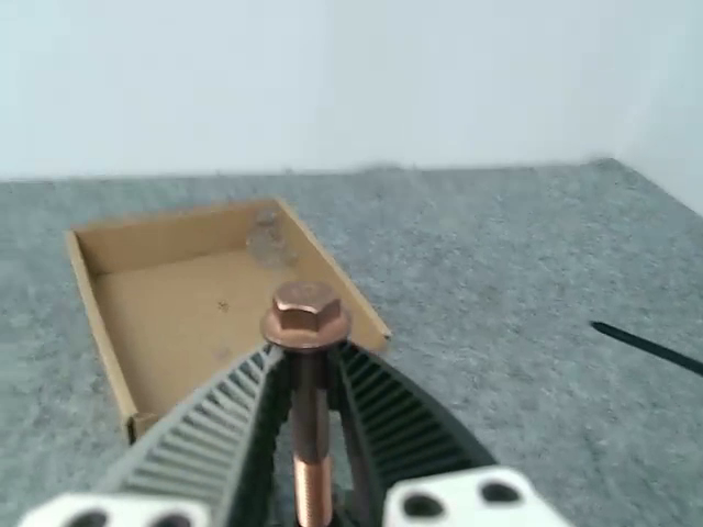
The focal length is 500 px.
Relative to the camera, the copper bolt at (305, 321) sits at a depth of 0.121 m.
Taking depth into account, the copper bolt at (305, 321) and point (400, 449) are 0.041 m apart.
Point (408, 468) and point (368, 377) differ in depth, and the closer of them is point (408, 468).
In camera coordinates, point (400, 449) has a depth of 0.091 m.
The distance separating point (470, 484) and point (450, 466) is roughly 0.012 m.
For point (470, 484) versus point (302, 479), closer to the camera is point (470, 484).
